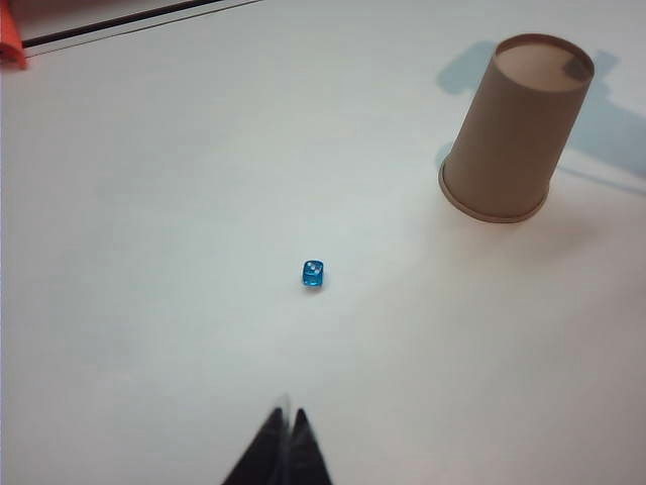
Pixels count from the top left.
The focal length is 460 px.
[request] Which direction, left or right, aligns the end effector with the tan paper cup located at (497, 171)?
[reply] right
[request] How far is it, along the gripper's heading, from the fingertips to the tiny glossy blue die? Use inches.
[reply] approximately 6 inches
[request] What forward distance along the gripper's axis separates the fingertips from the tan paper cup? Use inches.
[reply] approximately 8 inches
